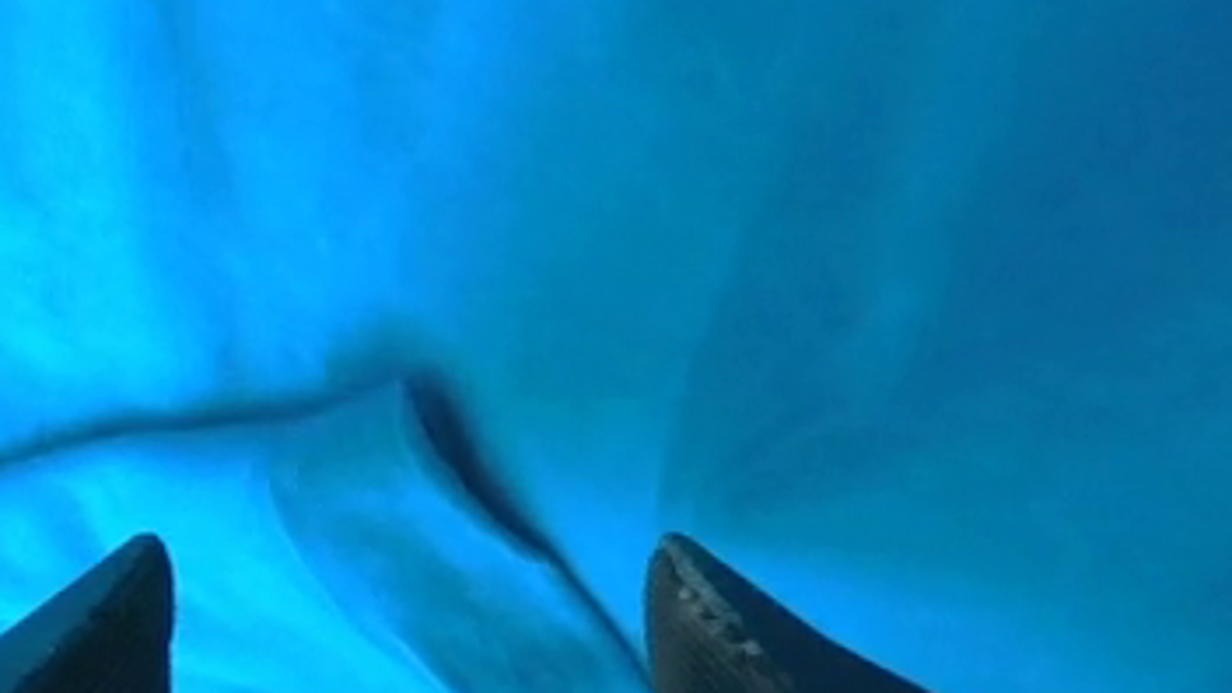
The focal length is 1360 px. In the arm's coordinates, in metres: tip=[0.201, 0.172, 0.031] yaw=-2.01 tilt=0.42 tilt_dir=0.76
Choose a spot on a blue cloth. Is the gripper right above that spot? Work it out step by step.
Blue cloth: pixel (439, 607)
Where the gripper would land: (453, 501)
Offset right in the image ≈ 0.000 m
Offset up in the image ≈ -0.016 m
Image right, in the arm's axes = (cos(yaw), sin(yaw)) = (cos(-2.01), sin(-2.01)) = (-0.425, -0.905)
Image up, in the arm's axes = (-sin(yaw), cos(yaw)) = (0.905, -0.425)
Move = offset right × image right + offset up × image up = 0.000 × (-0.425, -0.905) + (-0.016) × (0.905, -0.425) = (-0.014, 0.007) m
Goal = tip + move = (0.201, 0.172) + (-0.014, 0.007) = (0.187, 0.179) m
Distance to move = √((-0.014)² + 0.007²) = 0.016 m
Lined up (within 0.02 m)? 0.016 < 0.02, so yes
